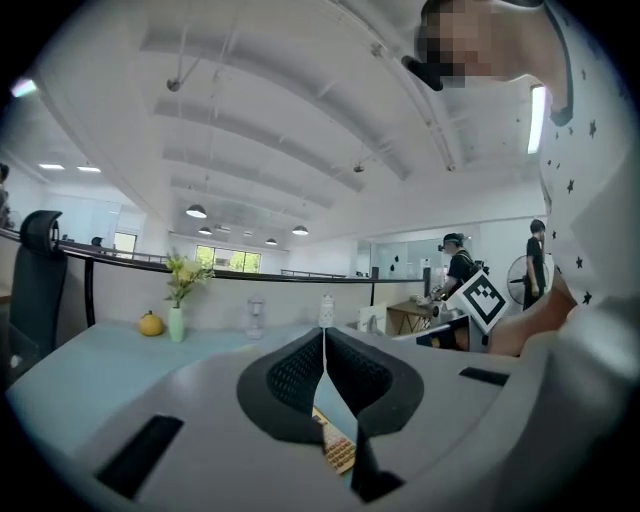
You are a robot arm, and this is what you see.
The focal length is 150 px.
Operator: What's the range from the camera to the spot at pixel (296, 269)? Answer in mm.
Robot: The depth is 5683 millimeters.
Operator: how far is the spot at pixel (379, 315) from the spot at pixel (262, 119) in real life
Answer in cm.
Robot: approx 355.9 centimeters
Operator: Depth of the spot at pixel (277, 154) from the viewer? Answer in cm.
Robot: Looks like 308.7 centimeters.
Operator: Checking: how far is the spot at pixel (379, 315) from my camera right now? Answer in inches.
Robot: The spot at pixel (379, 315) sits about 40.3 inches away.
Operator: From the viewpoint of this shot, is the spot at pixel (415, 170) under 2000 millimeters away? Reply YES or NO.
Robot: NO
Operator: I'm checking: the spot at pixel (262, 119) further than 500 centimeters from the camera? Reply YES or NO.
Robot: NO
